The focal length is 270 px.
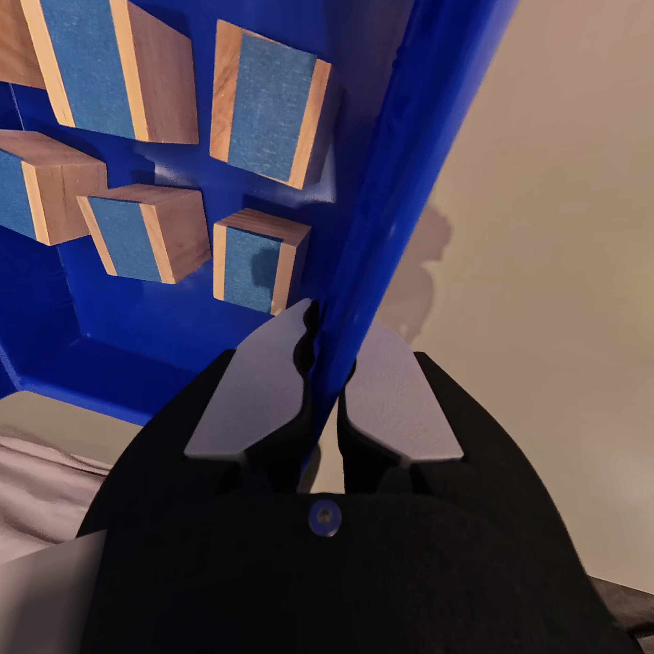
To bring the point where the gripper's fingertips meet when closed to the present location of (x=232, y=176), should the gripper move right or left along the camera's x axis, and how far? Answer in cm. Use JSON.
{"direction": "left", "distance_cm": 4.9}

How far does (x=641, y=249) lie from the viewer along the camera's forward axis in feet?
0.447

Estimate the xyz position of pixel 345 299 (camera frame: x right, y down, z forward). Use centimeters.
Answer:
(0.6, -0.9, 9.0)

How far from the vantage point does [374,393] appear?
7.9cm

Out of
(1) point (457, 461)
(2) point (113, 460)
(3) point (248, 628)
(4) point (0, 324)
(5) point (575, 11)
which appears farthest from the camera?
(2) point (113, 460)

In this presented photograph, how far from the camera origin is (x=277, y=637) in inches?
1.45

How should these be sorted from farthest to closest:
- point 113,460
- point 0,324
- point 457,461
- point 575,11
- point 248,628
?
point 113,460, point 0,324, point 575,11, point 457,461, point 248,628

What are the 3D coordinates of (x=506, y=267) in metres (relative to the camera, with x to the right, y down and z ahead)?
(0.099, -0.033, 0.151)

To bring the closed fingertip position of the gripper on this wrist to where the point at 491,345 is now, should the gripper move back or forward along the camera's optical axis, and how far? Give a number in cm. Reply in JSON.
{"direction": "forward", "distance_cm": 3.5}

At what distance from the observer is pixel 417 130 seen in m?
0.056

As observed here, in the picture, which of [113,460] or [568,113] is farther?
[113,460]

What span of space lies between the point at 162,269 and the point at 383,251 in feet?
0.399

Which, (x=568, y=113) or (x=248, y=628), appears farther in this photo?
(x=568, y=113)

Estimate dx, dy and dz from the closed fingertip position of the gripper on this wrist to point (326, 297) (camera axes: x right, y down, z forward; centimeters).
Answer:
(0.0, -0.7, 1.5)

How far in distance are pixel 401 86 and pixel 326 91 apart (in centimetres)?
3.3

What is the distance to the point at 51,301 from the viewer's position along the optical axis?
0.189m

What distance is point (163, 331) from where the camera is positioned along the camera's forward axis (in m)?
0.208

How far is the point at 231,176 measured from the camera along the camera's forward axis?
14.3 centimetres

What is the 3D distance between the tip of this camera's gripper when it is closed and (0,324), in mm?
195

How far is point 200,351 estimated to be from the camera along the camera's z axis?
211 millimetres

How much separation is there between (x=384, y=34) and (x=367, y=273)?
0.353ft

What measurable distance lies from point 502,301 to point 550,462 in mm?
165

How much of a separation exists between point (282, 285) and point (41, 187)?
4.51 inches

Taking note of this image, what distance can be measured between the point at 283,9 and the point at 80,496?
53.5 centimetres

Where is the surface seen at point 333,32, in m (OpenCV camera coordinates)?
(0.003, -0.119, 0.111)

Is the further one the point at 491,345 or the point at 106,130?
the point at 491,345

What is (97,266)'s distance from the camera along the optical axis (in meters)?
0.188
